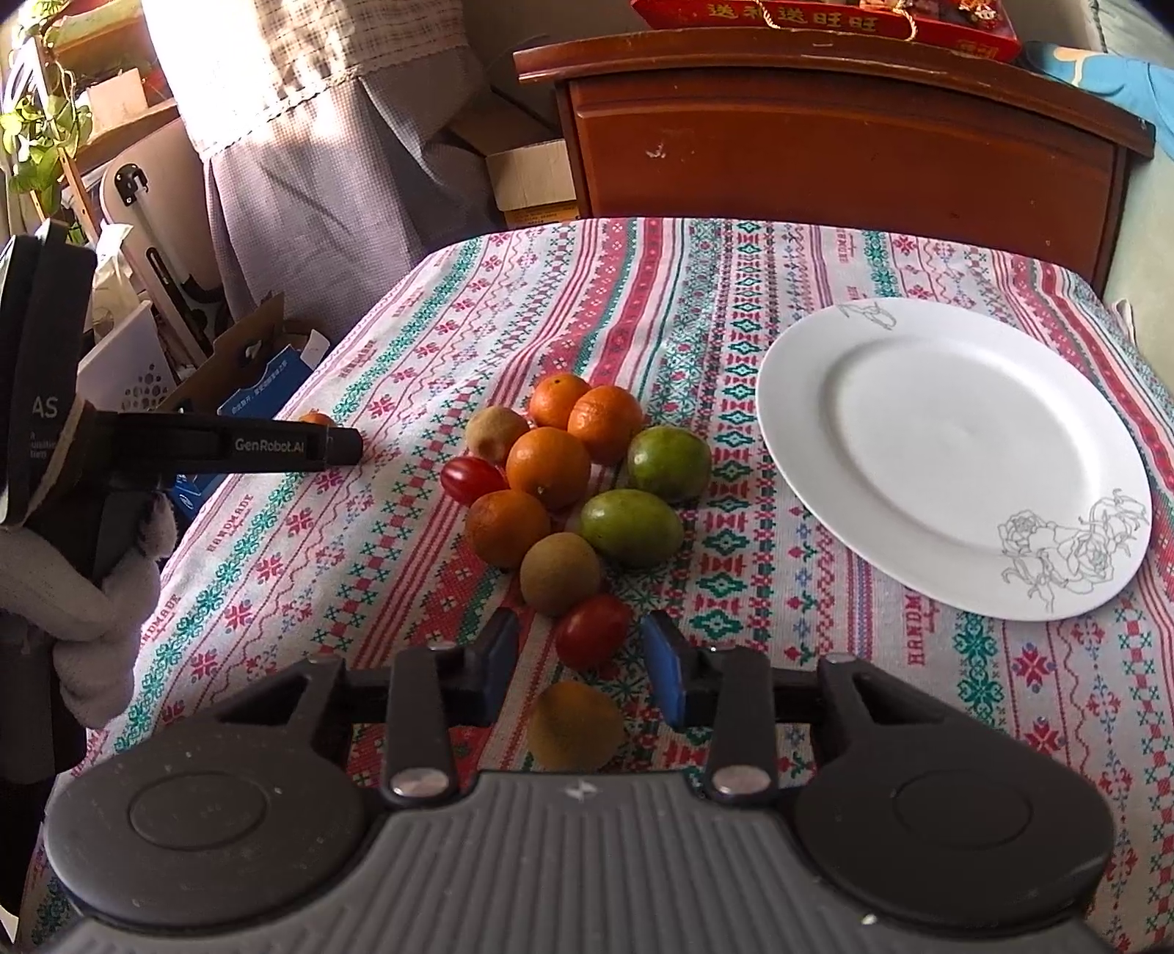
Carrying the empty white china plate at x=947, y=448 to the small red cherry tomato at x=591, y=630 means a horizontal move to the left in the frame.
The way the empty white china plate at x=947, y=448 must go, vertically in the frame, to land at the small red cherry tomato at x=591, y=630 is down.
